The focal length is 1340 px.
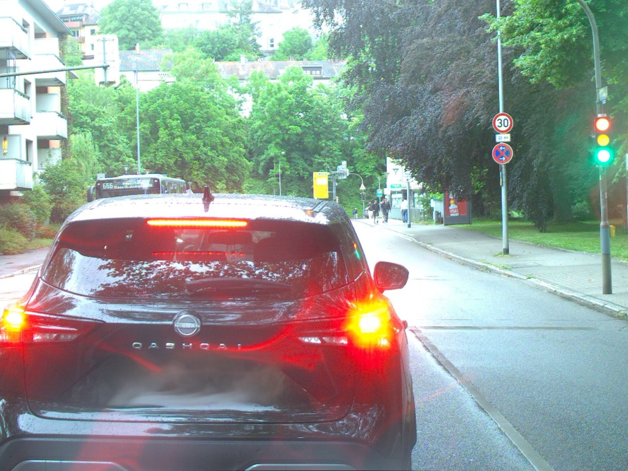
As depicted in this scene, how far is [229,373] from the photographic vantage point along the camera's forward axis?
5.12 meters

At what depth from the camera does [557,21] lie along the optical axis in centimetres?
3192

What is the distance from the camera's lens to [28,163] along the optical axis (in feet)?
173

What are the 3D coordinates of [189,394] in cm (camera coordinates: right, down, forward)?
(-48, 61, 515)

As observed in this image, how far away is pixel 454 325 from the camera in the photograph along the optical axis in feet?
60.0

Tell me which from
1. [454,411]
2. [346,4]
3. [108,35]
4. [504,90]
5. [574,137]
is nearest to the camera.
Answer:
[454,411]

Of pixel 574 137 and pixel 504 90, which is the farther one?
pixel 574 137

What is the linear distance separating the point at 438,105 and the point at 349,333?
5190cm

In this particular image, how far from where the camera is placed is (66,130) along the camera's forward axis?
65.5 m

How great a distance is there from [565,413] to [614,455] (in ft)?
5.94

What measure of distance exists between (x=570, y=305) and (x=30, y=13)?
37726mm

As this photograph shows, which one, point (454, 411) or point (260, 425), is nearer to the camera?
point (260, 425)

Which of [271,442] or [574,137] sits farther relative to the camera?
[574,137]

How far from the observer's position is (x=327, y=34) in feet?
209

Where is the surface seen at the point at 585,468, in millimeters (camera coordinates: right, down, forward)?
(1660, 1420, 8245)

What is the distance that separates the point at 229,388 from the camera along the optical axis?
16.8ft

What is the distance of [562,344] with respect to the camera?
15.6 metres

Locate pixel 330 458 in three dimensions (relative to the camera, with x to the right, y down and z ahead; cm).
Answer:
(6, 84, 512)

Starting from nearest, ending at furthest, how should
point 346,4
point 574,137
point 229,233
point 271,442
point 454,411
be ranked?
point 271,442 < point 229,233 < point 454,411 < point 574,137 < point 346,4

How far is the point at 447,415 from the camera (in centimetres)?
1034

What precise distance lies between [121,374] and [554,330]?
12.9 metres

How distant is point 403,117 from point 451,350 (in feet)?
148

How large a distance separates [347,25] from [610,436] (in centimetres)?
5652
